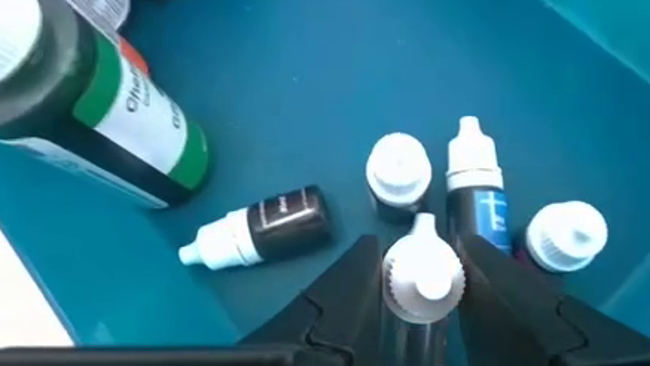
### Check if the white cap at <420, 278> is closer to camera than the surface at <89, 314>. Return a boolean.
True

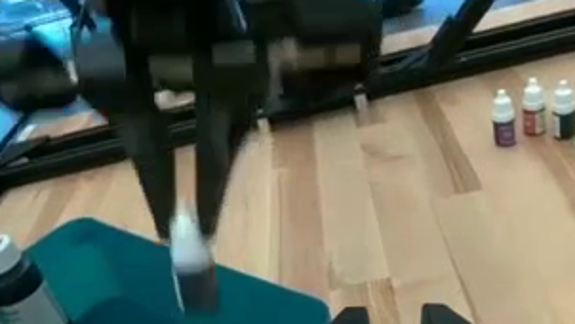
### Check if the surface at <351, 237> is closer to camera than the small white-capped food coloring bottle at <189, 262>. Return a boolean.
False

